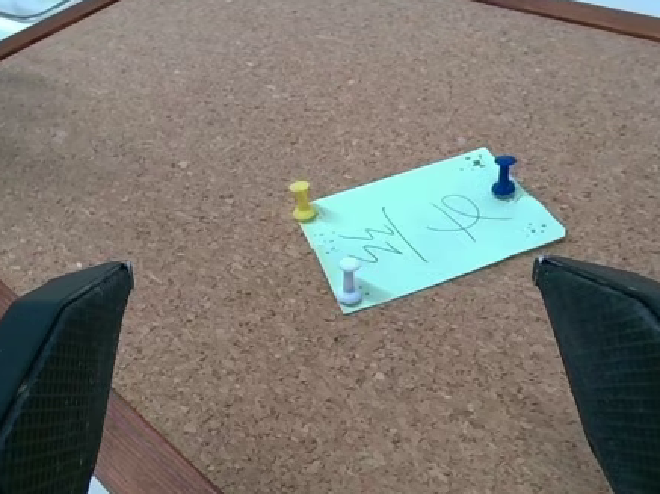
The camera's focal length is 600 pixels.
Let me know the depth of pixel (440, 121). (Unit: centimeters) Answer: Approximately 23.6 centimeters.
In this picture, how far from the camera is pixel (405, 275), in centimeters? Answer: Pixel (405, 275) sits about 18.3 centimeters away.
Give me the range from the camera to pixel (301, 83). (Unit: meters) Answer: About 0.262 meters.
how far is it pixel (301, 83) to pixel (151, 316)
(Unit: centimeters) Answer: Somewhere around 13.2 centimeters.
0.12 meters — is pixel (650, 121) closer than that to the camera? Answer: no
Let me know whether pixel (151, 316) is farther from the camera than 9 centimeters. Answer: yes
